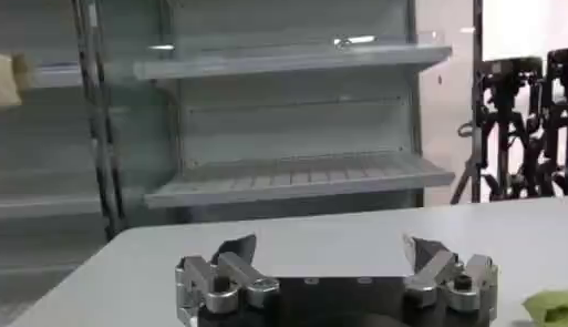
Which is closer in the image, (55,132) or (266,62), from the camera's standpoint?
(266,62)

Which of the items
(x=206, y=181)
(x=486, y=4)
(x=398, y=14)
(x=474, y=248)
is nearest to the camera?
(x=474, y=248)

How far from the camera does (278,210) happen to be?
1404 millimetres

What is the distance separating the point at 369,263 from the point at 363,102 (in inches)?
40.07

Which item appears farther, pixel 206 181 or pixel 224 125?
pixel 224 125

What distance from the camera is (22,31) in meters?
1.358

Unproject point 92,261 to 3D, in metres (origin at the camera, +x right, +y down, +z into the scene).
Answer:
(-0.257, 0.131, 0.512)

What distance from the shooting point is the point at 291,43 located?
137.1cm

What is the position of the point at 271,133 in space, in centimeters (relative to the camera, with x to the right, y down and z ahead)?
(-4.4, -11.4, 139.3)

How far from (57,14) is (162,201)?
2.740ft

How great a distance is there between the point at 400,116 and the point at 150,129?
0.893 meters

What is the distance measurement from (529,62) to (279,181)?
0.824m

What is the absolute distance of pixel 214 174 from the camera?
50.02 inches

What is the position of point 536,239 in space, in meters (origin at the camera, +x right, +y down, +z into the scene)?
(0.325, 0.099, 0.449)

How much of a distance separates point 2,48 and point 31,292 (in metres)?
0.871

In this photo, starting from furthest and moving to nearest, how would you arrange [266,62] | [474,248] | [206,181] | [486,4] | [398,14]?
[486,4], [398,14], [206,181], [266,62], [474,248]

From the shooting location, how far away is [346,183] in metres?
1.058

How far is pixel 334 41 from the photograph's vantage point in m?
1.369

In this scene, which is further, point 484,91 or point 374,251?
point 484,91

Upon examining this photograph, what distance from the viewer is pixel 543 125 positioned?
1.149 metres

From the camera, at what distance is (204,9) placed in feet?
4.441

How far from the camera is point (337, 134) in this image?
1.390 metres

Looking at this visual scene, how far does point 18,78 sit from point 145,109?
0.328 metres
